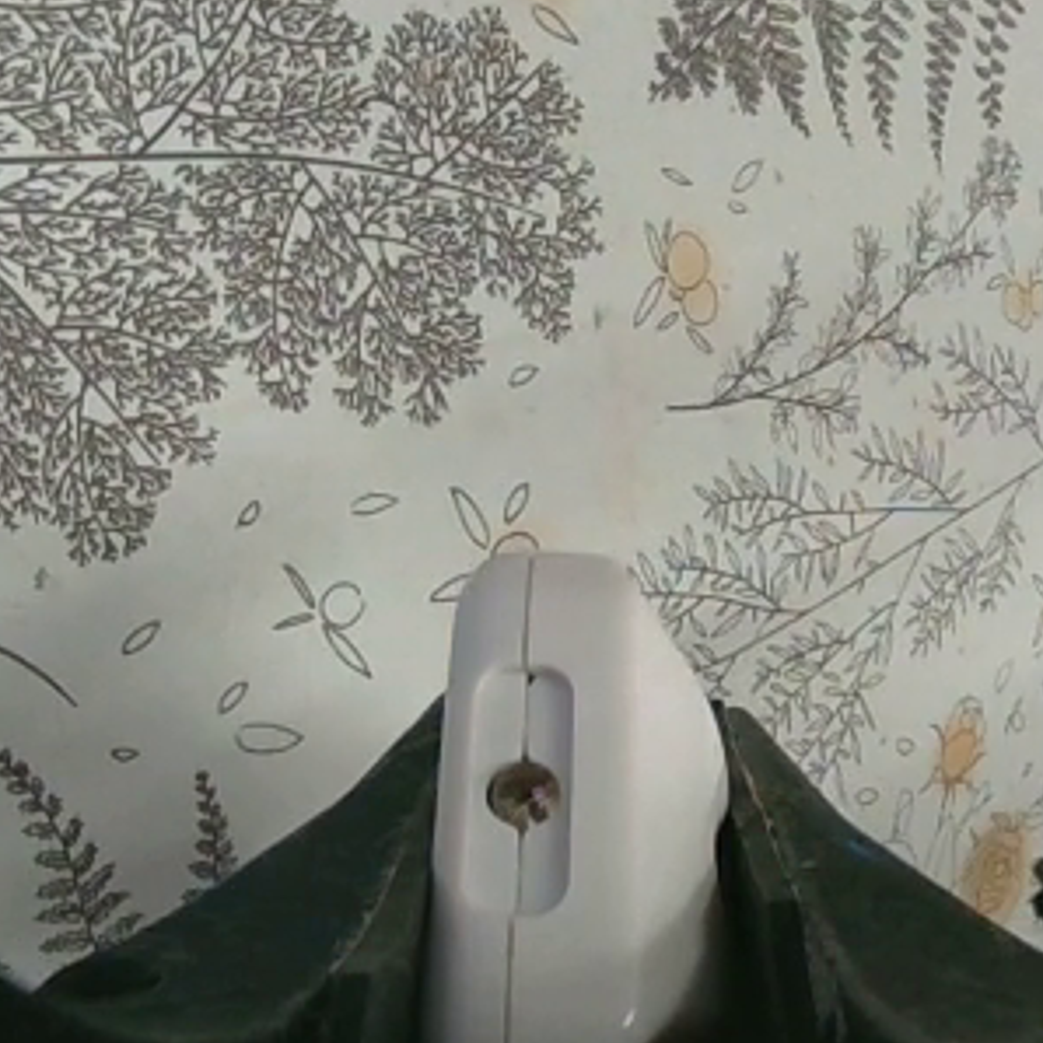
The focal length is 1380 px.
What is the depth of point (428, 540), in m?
0.201
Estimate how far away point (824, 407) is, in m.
0.261
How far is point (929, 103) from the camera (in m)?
0.276
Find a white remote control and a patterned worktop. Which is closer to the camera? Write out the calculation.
White remote control: pixel (572, 869), depth ≈ 9.3 cm
Patterned worktop: pixel (47, 64), depth ≈ 15.8 cm
Compare the depths: 9.3 < 15.8
Closer: white remote control
